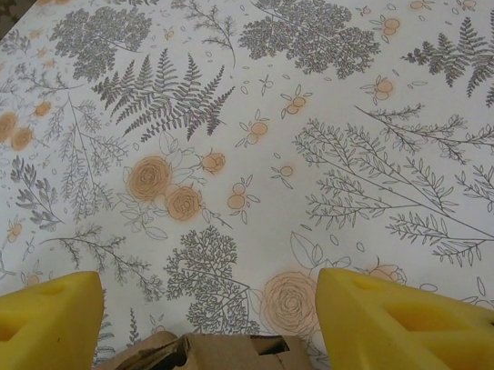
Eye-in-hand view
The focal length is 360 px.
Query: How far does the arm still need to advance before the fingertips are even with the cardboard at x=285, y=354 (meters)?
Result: 0.059
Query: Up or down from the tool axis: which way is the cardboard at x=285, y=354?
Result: down
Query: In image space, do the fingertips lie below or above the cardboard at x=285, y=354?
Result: above
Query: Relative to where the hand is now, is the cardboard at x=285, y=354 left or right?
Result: right
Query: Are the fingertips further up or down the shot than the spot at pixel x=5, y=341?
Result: up
